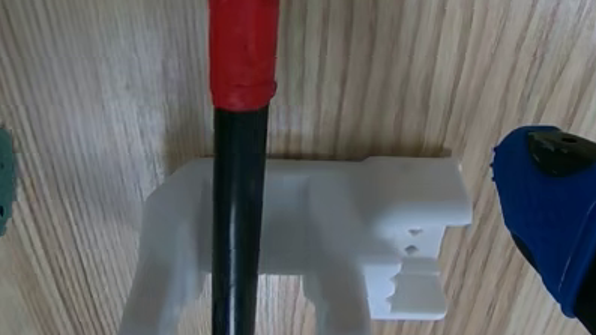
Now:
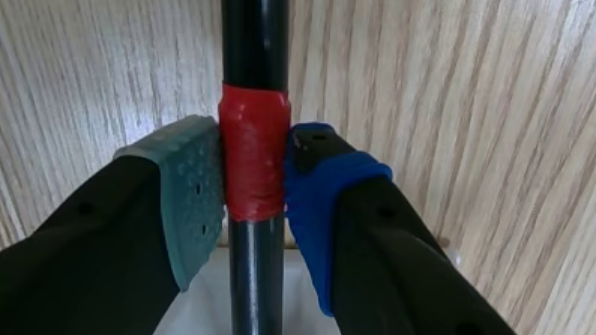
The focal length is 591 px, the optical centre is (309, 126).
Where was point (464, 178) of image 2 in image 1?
[465, 84]
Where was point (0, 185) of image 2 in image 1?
[12, 92]
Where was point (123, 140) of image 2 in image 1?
[134, 46]
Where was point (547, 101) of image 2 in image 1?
[546, 1]
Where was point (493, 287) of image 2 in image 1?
[493, 204]
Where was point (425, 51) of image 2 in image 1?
out of view
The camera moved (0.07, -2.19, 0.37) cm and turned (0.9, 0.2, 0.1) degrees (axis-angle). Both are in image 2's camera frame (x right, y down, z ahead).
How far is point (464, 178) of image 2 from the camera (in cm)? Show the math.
Same point in image 1: (465, 84)
Lens distortion: small
With the camera's turn undone = (465, 84) rotated by (-0.9, -0.2, -0.1) degrees = (463, 93)
Disparity in y = 93 - 178 = -85 px
Pixels from centre = 93 - 126 = -33 px
Depth = (focal length · move down - pixels from centre · move ahead) / disparity = (591 · (-2.19) - (-33) · 0.37) / (-85) = (-1294.29 - (-12.21)) / (-85) = -1282.08 / (-85) = 15.1 cm
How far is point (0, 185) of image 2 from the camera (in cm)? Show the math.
Same point in image 1: (12, 92)
Lens distortion: small
With the camera's turn undone = (12, 92) rotated by (-0.9, -0.2, -0.1) degrees = (10, 102)
Disparity in y = 102 - 185 = -83 px
Pixels from centre = 102 - 126 = -24 px
Depth = (focal length · move down - pixels from centre · move ahead) / disparity = (591 · (-2.19) - (-24) · 0.37) / (-83) = (-1294.29 - (-8.88)) / (-83) = -1285.41 / (-83) = 15.5 cm
